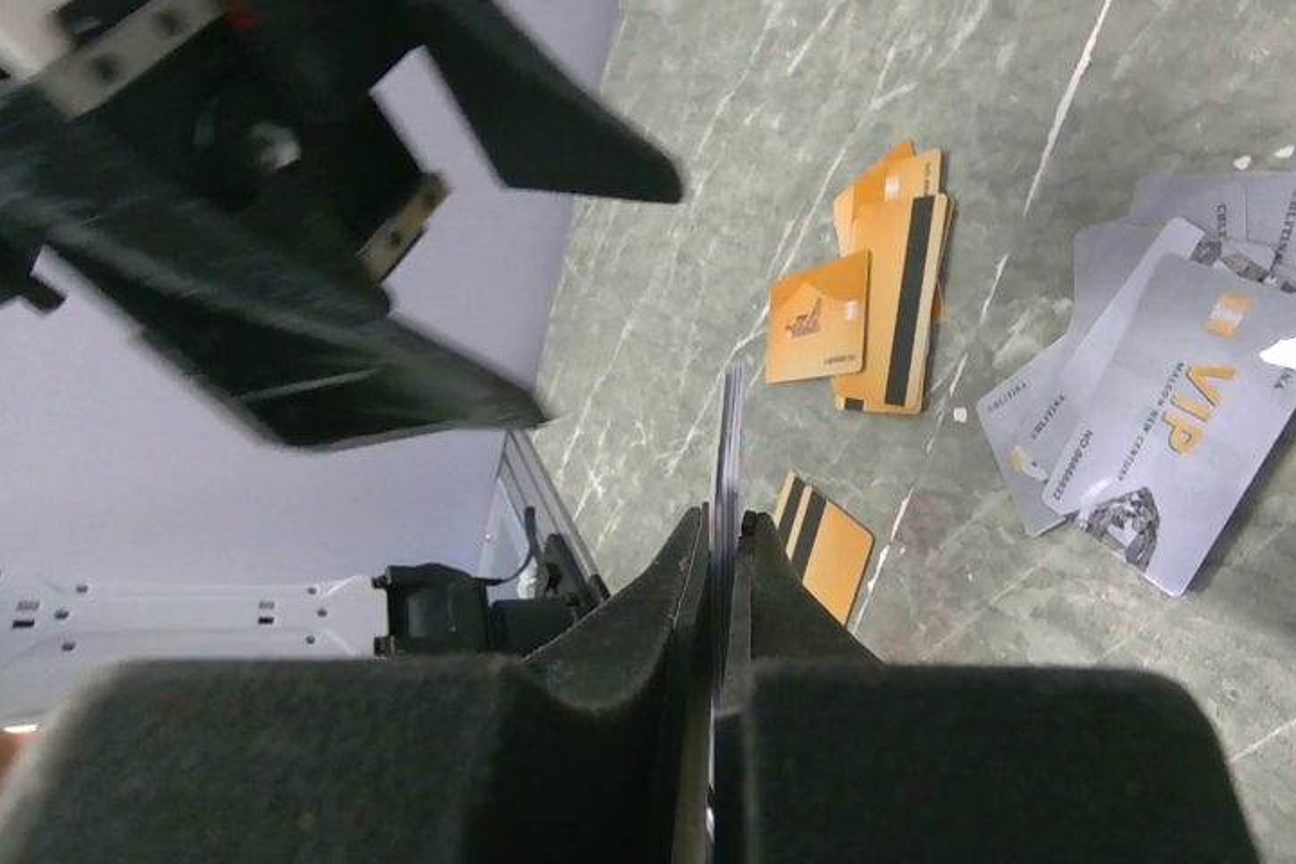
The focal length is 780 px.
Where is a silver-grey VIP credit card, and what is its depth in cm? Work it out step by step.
Location: (1221, 351)
Opposite edges: (1108, 547), (1256, 285)
Size in the image = √((1256 - 1108)² + (547 - 285)²) = 301 px
Physical size ≈ 8.4 cm
Depth = focal length × physical size / size in the image = 780 × 8.4 / 301 = 21.8 cm
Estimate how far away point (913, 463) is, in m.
0.316
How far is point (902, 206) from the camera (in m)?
0.326
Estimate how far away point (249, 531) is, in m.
0.727
